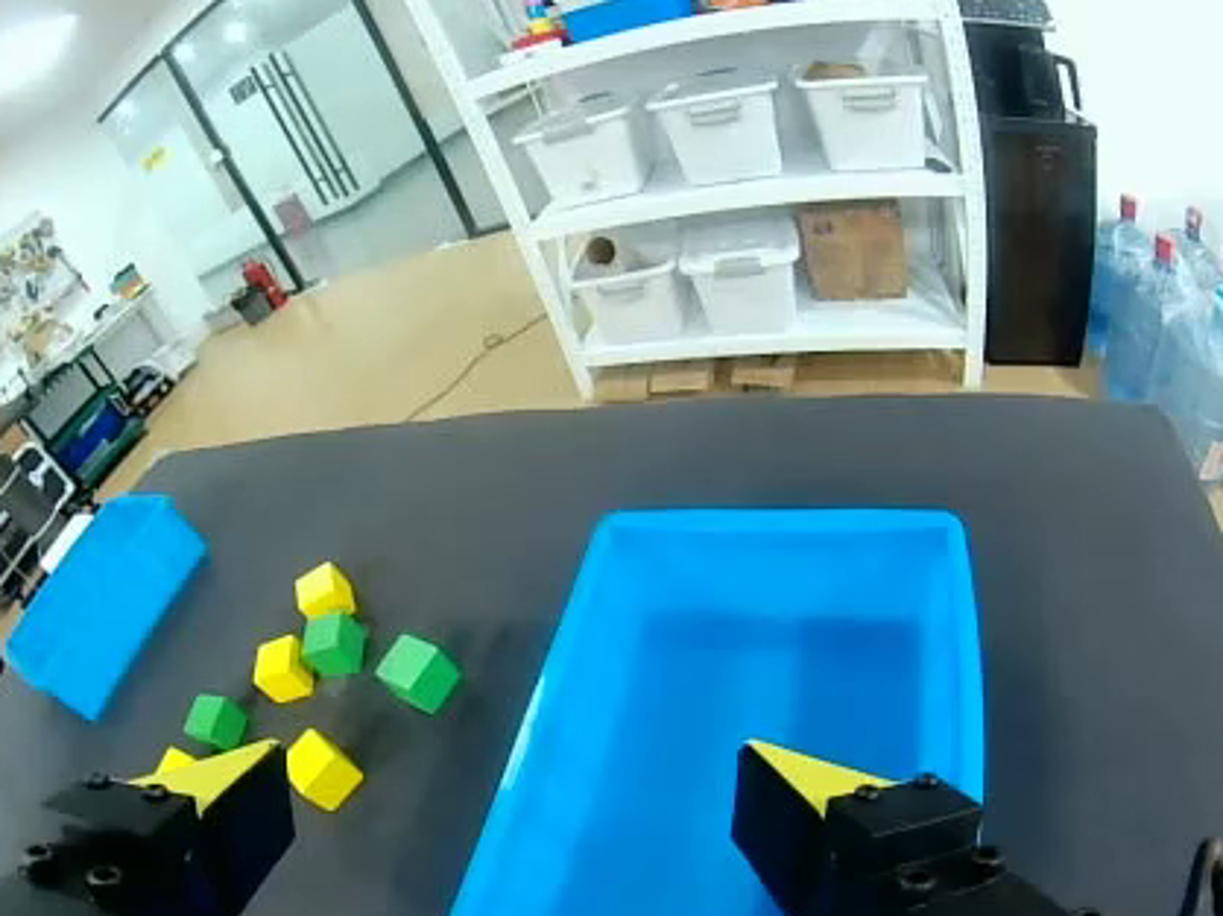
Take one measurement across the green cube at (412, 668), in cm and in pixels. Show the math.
Physical span ≈ 4.1 cm
Opposite edges: (389, 653), (450, 694)
Span in the image = sqrt((450 - 389)^2 + (694 - 653)^2) = 73 px
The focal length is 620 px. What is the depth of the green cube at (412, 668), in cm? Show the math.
Depth = focal length * physical span / span in the image = 620 * 4.1 / 73 = 34.8 cm
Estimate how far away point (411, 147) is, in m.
2.974
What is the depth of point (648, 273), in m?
1.403
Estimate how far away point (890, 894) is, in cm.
6.4
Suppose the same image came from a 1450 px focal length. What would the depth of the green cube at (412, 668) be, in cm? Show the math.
Depth = focal length * physical span / span in the image = 1450 * 4.1 / 73 = 81.4 cm
